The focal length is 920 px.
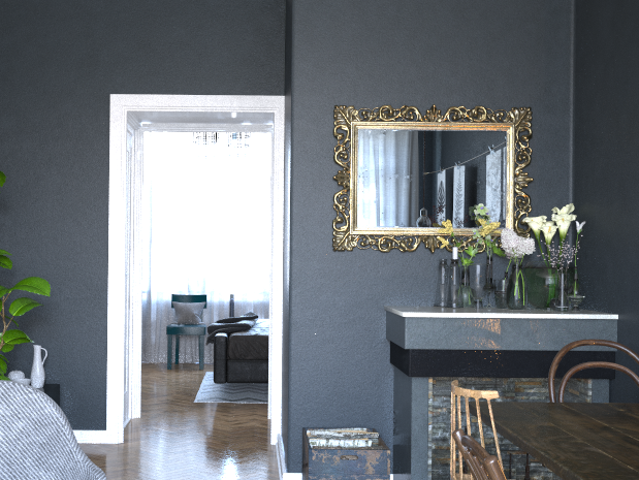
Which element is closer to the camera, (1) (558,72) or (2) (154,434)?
(1) (558,72)

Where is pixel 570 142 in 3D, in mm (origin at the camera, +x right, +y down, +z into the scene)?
(1325, -514, 4981)

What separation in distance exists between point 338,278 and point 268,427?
2067 millimetres

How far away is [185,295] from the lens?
10.4 m

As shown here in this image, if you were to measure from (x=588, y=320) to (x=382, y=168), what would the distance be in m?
1.30

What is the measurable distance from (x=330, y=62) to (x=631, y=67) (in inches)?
58.9

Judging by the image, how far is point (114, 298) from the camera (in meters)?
5.87

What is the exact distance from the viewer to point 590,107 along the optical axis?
4.74 meters

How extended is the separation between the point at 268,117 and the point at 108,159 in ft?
4.11

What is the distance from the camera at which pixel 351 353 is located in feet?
16.0

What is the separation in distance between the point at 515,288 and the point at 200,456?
2.20m

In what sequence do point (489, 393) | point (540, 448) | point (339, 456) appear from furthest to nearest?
point (339, 456)
point (489, 393)
point (540, 448)

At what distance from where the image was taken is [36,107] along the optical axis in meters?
5.90

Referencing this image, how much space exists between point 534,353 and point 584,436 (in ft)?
5.73

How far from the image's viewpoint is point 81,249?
5902 millimetres

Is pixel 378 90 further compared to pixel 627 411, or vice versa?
pixel 378 90

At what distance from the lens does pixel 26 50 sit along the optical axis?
5.90 m

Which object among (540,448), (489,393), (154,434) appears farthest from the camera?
(154,434)

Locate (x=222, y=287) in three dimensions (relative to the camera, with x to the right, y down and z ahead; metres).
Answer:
(-1.12, 0.55, 10.45)

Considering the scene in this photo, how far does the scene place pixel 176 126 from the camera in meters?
6.87

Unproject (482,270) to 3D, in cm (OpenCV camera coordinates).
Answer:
(82, 16, 470)

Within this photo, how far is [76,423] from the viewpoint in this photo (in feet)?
19.3

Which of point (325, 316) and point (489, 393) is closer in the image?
point (489, 393)
